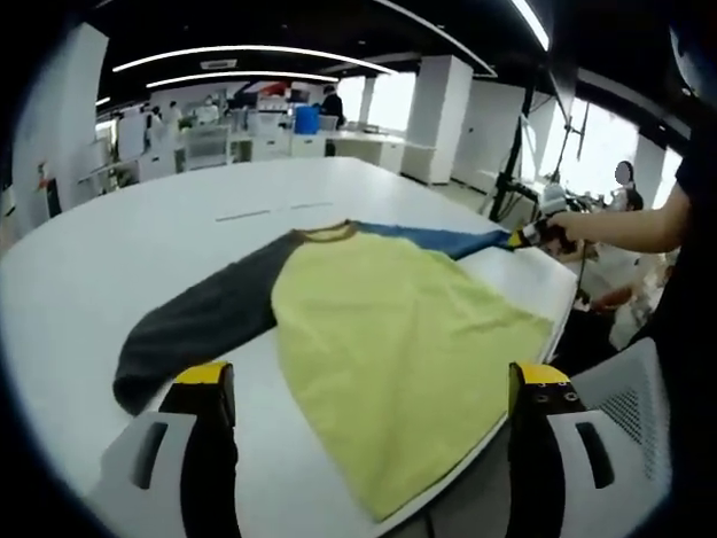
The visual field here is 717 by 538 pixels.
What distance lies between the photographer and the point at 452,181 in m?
4.712

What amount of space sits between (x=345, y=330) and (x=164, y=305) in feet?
0.819

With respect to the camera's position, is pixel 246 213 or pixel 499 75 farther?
pixel 499 75

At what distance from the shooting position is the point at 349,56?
164.21 inches

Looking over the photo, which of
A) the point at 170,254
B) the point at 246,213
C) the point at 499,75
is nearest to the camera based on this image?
the point at 170,254

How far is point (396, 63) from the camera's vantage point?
14.038 feet

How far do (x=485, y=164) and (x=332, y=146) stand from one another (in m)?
3.049

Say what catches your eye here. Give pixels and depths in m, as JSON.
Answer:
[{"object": "yellow raglan shirt", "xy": [389, 332], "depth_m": 0.280}]

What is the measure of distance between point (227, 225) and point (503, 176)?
36.24 inches

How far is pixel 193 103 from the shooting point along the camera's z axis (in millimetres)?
3822

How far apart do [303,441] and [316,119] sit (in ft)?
9.593

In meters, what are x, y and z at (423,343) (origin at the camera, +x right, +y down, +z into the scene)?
(0.076, 0.088, 0.271)

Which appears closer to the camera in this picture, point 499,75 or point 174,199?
point 174,199

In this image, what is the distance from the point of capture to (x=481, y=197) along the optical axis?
13.302ft

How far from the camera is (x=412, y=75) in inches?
165.11

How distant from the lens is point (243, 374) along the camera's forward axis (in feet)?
0.684

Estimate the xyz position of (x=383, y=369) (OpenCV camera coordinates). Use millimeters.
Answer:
(25, 105, 237)

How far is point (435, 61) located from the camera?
3094mm
